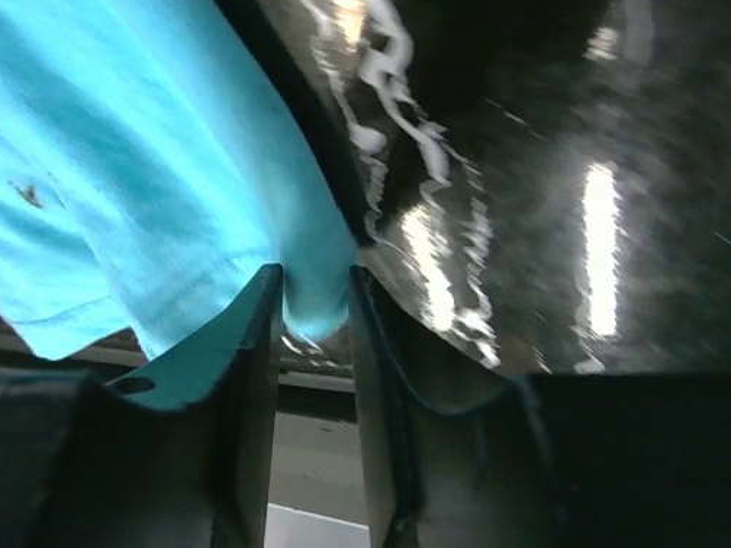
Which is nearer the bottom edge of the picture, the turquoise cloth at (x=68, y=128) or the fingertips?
the fingertips
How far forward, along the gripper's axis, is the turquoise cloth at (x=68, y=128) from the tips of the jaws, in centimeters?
3.0
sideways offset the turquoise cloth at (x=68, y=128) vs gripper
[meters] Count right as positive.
-0.064
